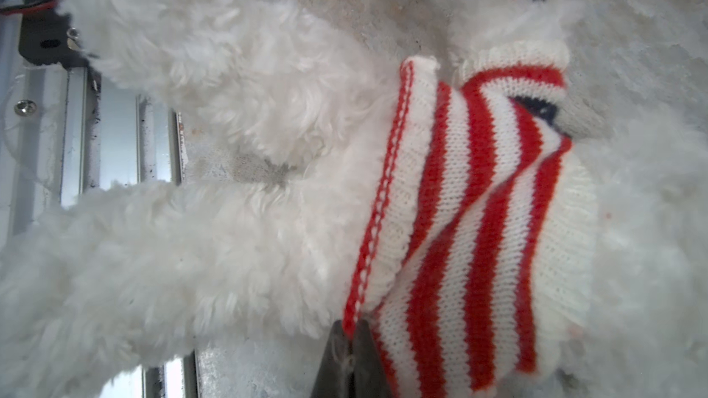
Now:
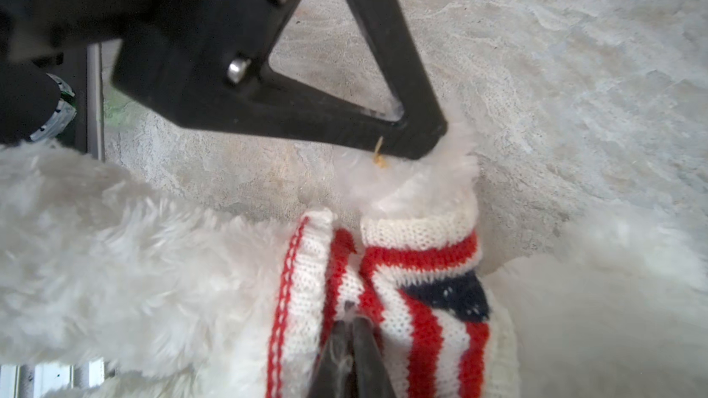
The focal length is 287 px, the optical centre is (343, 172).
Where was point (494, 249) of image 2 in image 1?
hidden
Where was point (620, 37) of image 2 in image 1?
[653, 12]
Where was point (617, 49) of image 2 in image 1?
[649, 20]
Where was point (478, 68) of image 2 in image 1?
hidden
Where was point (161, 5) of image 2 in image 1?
out of view
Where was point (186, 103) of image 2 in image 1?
moved
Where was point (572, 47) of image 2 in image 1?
[613, 10]
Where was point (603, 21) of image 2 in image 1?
out of view
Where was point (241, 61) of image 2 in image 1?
out of view
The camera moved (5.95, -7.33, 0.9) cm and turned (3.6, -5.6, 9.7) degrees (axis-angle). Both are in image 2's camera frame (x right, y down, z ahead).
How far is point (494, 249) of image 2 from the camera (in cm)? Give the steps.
In image 1: hidden, so can't triangulate
Estimated depth ≈ 19.1 cm
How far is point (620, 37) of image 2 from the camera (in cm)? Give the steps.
In image 1: (653, 12)
Lens distortion: small, but non-square pixels can throw off triangulation
Estimated depth ≈ 26.6 cm
